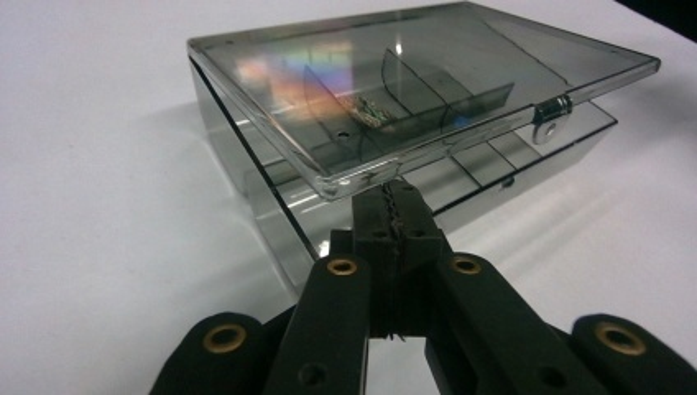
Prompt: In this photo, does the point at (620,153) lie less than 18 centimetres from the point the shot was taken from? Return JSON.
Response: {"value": false}

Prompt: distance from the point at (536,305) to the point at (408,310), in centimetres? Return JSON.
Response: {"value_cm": 11.2}

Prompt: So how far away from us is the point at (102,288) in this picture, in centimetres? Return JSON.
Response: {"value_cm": 13.7}

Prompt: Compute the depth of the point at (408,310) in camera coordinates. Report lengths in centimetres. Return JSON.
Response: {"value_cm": 8.0}

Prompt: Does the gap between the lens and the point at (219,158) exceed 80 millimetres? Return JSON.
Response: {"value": true}

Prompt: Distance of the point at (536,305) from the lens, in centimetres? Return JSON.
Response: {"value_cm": 16.2}

